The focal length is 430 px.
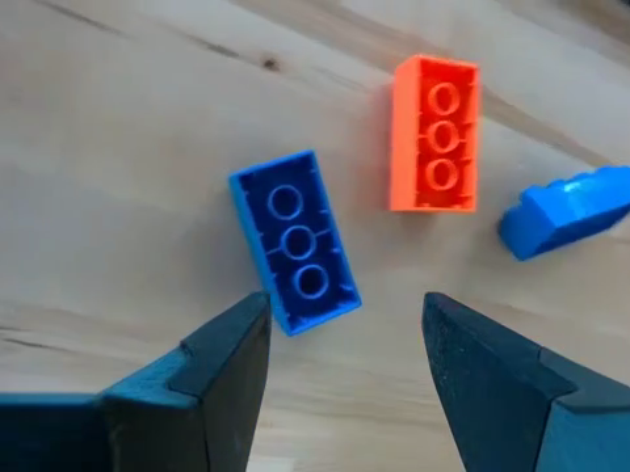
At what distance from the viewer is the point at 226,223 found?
0.174 m

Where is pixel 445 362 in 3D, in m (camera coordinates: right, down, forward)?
(0.028, 0.027, 0.091)

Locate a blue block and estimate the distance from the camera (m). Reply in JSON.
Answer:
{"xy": [295, 243], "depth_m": 0.167}

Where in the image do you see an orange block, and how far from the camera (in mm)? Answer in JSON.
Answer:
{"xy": [433, 135], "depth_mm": 179}

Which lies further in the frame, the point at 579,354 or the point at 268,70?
the point at 579,354

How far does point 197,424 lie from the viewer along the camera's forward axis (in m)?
0.057

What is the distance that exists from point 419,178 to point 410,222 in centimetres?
2.5

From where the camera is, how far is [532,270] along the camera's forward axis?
22.3cm

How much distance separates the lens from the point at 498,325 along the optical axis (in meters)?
0.085

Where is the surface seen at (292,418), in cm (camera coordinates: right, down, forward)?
(-1.0, 8.0, 18.6)

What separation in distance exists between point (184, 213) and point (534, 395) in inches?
5.53

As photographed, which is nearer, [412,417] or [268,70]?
[268,70]

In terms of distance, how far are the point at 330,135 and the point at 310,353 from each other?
96mm

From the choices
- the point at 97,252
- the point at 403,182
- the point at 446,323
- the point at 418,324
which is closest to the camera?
the point at 446,323

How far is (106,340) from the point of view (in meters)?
0.162

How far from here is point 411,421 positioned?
0.204m

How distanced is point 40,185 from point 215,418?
13.2 cm

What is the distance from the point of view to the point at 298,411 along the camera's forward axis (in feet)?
0.611

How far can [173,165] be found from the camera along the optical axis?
167mm
